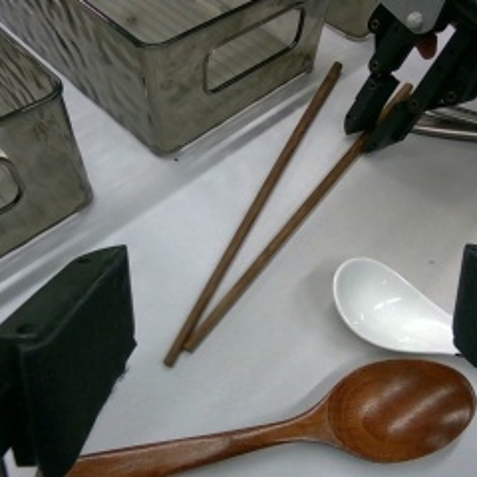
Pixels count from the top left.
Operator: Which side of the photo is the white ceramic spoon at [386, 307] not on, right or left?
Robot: left
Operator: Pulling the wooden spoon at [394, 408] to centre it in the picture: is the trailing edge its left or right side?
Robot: right
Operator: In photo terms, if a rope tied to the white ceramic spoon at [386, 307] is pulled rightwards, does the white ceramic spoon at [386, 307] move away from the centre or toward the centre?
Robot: away from the centre
